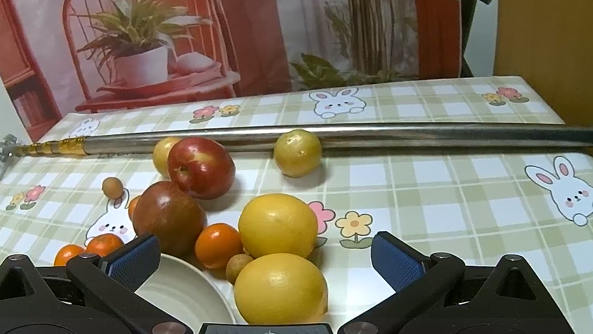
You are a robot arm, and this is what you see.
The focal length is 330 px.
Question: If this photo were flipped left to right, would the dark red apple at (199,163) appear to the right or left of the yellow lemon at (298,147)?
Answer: right

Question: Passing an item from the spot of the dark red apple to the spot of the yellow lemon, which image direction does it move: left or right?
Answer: right

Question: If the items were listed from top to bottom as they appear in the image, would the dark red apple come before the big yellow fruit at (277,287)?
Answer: yes

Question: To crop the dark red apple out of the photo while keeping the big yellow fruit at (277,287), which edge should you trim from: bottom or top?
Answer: top

